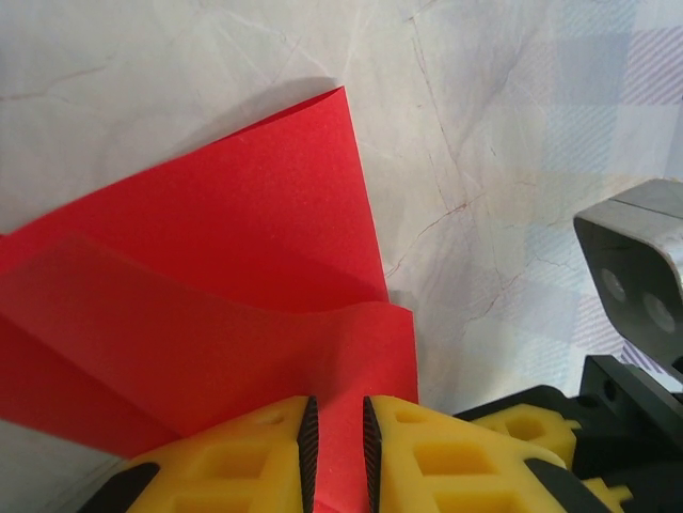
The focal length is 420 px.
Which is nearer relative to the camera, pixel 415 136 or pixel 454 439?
pixel 454 439

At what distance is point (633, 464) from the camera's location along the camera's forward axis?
0.12 metres

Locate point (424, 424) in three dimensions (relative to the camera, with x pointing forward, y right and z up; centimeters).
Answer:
(7.3, 1.6, -2.9)

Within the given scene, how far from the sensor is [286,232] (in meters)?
0.08

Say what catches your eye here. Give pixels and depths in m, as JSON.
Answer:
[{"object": "sheet", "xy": [235, 267], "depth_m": 0.072}]

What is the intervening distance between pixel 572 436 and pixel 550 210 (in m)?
0.11

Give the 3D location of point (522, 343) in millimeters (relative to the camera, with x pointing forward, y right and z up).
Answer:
(208, 93, -43)

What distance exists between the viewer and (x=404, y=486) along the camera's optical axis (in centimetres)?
5.7

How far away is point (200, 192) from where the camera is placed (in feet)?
0.21

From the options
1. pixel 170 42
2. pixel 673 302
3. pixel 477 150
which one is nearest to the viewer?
pixel 170 42

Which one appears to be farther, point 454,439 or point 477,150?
point 477,150

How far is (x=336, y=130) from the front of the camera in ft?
0.27

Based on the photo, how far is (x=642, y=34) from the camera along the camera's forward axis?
0.26 metres

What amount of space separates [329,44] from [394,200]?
4.0 cm

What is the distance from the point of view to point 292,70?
74 millimetres

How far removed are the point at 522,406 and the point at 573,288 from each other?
0.529 feet

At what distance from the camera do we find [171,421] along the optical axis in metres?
0.07

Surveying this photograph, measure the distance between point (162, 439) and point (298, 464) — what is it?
0.02 meters
